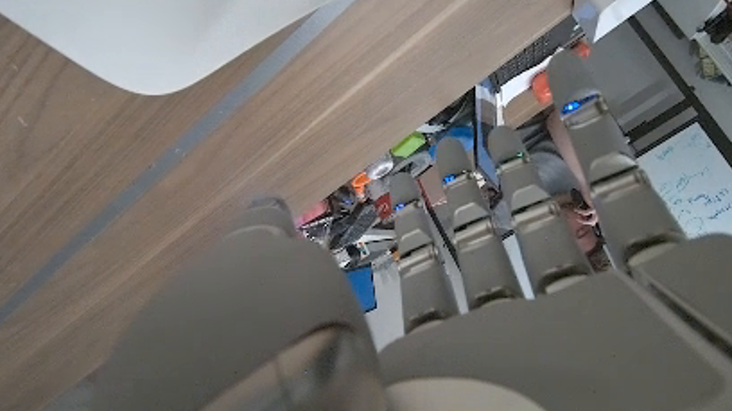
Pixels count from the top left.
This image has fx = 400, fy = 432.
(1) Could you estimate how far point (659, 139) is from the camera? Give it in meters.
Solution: 1.691m
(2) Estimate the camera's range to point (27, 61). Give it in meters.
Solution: 0.229m
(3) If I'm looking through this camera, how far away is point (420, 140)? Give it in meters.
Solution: 0.790m
